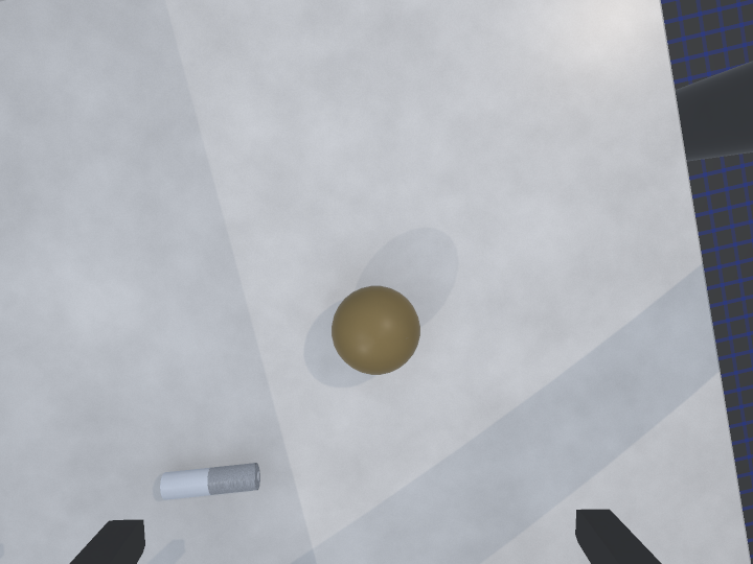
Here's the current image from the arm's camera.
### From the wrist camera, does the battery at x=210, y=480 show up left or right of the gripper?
Left.

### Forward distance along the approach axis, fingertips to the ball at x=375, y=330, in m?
0.221m.

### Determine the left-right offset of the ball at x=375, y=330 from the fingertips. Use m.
Right by 0.009m.

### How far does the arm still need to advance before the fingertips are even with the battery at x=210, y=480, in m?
0.260m.

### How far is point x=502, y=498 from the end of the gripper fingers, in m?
0.327m.

